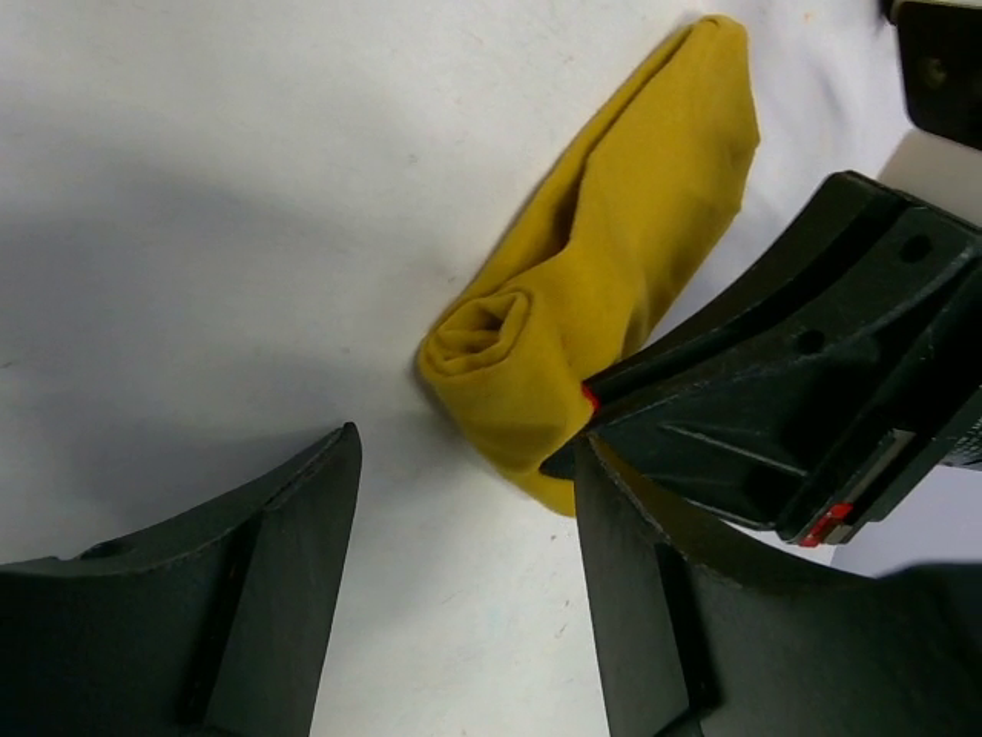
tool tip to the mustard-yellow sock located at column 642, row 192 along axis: 3.8in
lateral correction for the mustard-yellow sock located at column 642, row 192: right
